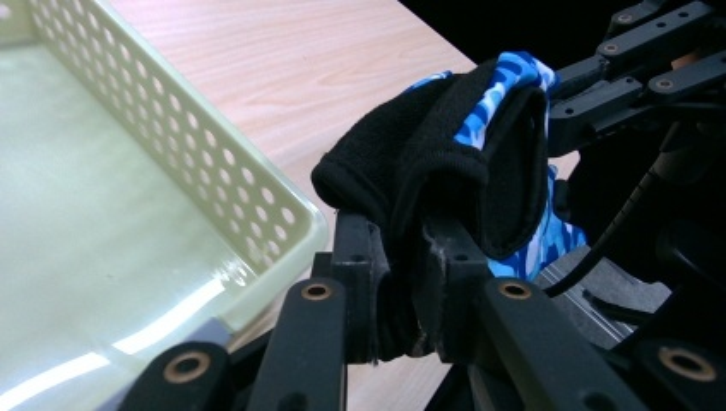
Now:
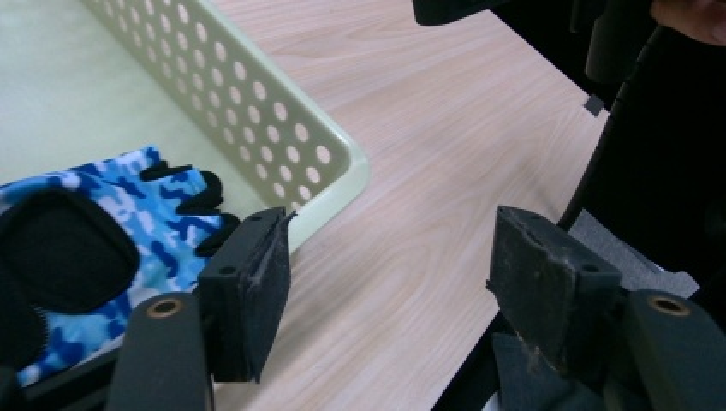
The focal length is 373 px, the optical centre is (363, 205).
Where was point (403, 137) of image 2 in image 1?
hidden
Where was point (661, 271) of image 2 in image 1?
[639, 283]
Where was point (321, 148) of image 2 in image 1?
[285, 209]
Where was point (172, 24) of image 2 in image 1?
[148, 94]
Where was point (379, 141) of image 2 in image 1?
hidden
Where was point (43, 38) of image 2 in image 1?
[26, 103]
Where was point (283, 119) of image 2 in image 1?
[251, 182]
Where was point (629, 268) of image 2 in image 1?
[609, 280]
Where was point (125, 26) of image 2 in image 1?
[105, 90]
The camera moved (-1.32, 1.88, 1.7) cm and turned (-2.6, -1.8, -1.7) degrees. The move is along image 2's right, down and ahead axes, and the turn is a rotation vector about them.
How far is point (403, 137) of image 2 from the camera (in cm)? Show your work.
Match in image 1: hidden, so can't triangulate
Depth ≈ 30.6 cm
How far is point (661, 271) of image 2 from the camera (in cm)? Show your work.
Match in image 1: (639, 283)
Lens distortion: small
Without the rotation = (639, 283) rotated by (2.6, 1.8, 1.7) degrees = (653, 276)
Shift in x = 653 - 661 = -8 px, too small to triangulate
Depth ≈ 133.1 cm
